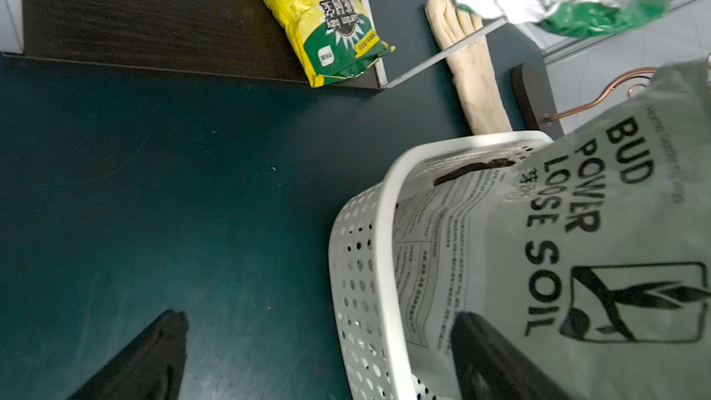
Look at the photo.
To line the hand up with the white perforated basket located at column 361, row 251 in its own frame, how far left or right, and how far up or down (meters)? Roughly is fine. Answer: 0.03 m to the right and 0.04 m down
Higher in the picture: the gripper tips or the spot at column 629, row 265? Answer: the spot at column 629, row 265
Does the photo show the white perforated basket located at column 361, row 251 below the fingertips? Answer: no
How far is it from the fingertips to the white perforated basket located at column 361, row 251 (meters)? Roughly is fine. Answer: about 0.10 m
